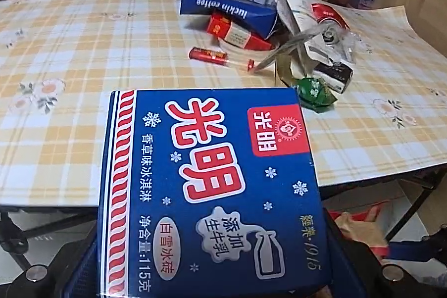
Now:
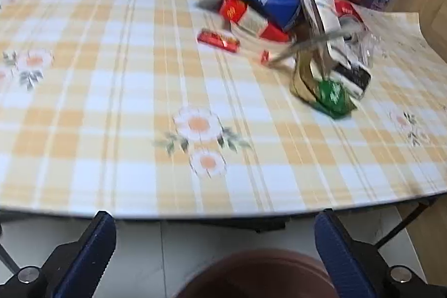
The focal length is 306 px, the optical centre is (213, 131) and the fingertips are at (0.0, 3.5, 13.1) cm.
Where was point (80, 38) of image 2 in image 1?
[87, 66]
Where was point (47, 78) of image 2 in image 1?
[61, 102]
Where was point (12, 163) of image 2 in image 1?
[38, 171]
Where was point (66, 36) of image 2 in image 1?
[74, 65]
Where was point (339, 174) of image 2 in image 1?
[323, 159]
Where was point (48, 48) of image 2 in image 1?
[59, 77]
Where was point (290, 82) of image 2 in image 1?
[274, 84]
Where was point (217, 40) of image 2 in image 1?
[207, 55]
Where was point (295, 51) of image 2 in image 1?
[274, 56]
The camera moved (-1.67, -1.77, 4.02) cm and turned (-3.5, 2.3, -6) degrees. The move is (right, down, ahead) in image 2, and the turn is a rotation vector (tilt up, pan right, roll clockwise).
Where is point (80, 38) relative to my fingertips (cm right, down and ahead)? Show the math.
Same point in image 1: (87, 66)
Lens distortion: too large to triangulate
Estimated depth ~ 29.5 cm
Right of the camera ~ -14.2 cm
Down from the camera ~ -9.9 cm
Offset = (right, down, depth) - fingertips = (-14.2, -9.9, 29.5) - (0.0, 3.5, 13.1) = (-14.2, -13.4, 16.4) cm
Between the fingers? no
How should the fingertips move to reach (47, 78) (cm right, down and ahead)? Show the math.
Same point in image 1: (61, 102)
Lens distortion: too large to triangulate
Estimated depth ~ 24.2 cm
Right of the camera ~ -14.9 cm
Down from the camera ~ -4.7 cm
Offset = (right, down, depth) - fingertips = (-14.9, -4.7, 24.2) - (0.0, 3.5, 13.1) = (-14.9, -8.2, 11.1) cm
Between the fingers? no
